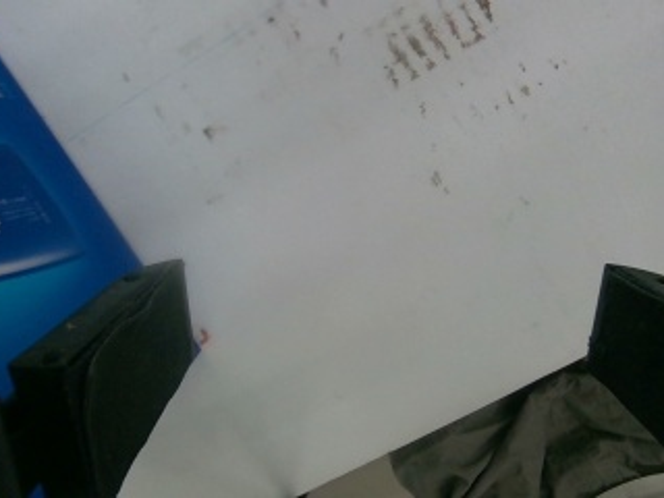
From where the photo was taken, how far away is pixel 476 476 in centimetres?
44.4

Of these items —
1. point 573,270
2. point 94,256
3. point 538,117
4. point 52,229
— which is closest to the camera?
point 52,229

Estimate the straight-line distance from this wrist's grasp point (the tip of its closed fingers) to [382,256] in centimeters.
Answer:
18.5

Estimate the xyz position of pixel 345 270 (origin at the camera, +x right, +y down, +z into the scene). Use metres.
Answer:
(0.009, 0.014, 0.300)

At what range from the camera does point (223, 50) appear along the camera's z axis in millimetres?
269

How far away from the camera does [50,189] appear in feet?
0.816

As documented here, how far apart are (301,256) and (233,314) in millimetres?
63

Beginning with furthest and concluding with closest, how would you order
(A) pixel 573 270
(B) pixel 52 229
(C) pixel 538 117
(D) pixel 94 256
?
1. (A) pixel 573 270
2. (C) pixel 538 117
3. (D) pixel 94 256
4. (B) pixel 52 229

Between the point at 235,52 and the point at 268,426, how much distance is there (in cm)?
25.3

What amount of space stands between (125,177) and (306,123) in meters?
0.119

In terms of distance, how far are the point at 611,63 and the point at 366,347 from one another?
0.237m

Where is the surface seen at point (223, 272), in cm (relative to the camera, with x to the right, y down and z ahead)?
(-7.2, 1.6, 30.1)

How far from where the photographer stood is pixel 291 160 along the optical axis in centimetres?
28.3

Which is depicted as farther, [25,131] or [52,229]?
[25,131]

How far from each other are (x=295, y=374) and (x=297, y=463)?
74mm

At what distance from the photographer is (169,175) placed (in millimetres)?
287

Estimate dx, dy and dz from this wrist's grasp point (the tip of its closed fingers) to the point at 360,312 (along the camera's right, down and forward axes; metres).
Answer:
(0.007, 0.036, 0.194)

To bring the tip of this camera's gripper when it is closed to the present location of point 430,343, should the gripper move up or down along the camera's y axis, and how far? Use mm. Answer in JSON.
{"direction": "down", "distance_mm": 58}

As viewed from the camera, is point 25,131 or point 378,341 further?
point 378,341

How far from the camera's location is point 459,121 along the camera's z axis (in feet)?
0.907

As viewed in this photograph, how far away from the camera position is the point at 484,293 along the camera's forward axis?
30.2 centimetres

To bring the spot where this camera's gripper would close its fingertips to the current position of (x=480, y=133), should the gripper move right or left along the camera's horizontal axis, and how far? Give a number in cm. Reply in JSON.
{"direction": "right", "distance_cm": 8.0}

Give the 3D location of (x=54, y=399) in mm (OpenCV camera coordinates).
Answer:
(-37, 20, 61)

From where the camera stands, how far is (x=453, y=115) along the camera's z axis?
276 mm

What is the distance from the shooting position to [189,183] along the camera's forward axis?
28.8 cm

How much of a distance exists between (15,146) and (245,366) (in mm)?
190

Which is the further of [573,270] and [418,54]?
[573,270]
